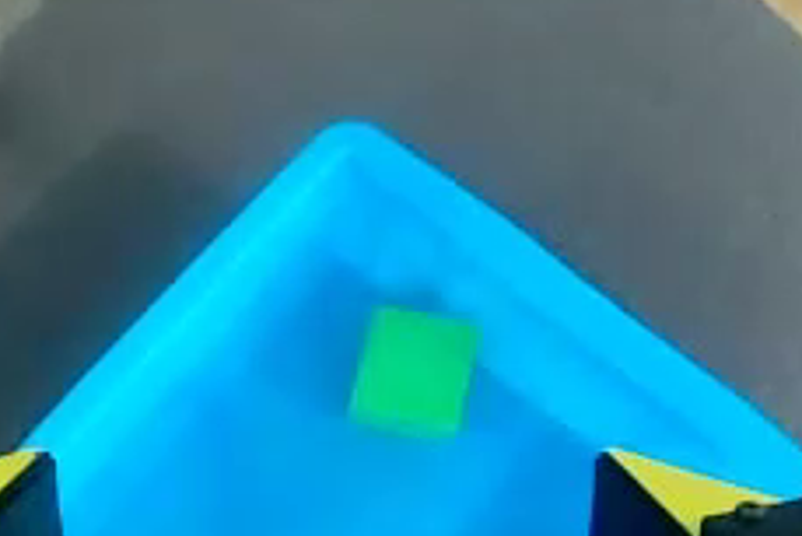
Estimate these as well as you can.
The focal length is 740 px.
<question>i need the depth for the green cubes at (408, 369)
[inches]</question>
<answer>The green cubes at (408, 369) sits about 7.7 inches away.</answer>
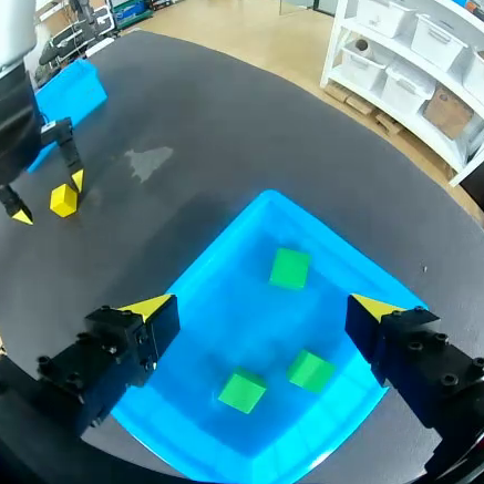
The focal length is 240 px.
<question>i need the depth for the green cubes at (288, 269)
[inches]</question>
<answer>The green cubes at (288, 269) sits about 7.7 inches away.</answer>
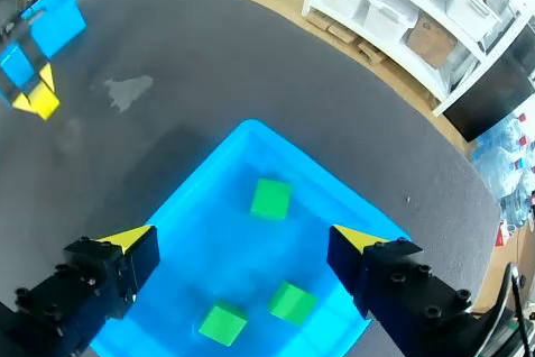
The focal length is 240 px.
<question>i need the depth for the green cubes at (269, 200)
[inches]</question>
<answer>The green cubes at (269, 200) sits about 7.7 inches away.</answer>
